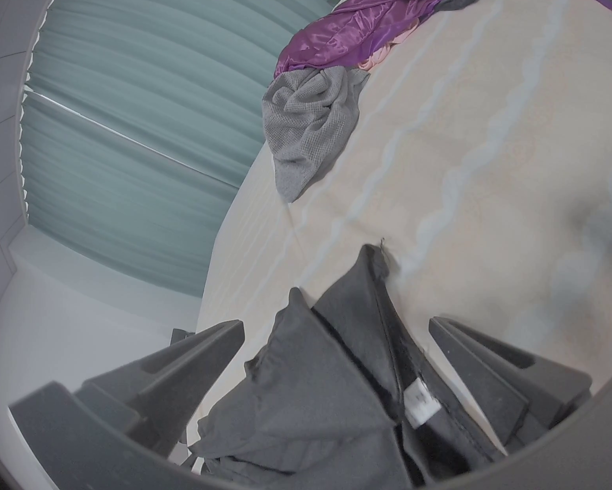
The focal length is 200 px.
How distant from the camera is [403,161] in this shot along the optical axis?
0.143 meters

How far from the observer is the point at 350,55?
0.243m

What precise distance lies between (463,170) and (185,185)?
1849mm

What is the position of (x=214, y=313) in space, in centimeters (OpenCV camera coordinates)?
(-27.5, 20.6, 58.1)

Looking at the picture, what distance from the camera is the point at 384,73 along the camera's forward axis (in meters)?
0.213

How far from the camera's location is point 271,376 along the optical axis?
0.211 m

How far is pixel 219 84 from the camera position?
107.1 centimetres

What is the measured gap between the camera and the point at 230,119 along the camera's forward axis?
1245mm

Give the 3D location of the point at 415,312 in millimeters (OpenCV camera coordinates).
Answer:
(62, 41, 107)

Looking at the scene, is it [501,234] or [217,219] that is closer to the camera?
[501,234]

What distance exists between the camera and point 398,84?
0.584 feet

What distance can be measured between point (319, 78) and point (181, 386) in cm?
34.5

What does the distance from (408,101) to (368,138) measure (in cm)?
5.9

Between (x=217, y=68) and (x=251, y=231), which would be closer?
(x=251, y=231)

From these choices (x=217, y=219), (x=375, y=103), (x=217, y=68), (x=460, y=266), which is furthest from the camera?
(x=217, y=219)

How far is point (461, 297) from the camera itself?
0.280 feet

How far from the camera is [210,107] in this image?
1162mm

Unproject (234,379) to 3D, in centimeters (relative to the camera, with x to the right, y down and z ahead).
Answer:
(-12.0, 22.0, 30.0)

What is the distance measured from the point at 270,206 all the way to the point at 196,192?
4.865 ft

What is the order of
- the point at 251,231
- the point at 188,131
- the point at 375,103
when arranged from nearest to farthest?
the point at 375,103, the point at 251,231, the point at 188,131

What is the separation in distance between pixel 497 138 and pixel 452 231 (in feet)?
0.214

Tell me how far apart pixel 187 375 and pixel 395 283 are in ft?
0.390

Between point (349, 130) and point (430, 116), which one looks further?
point (349, 130)
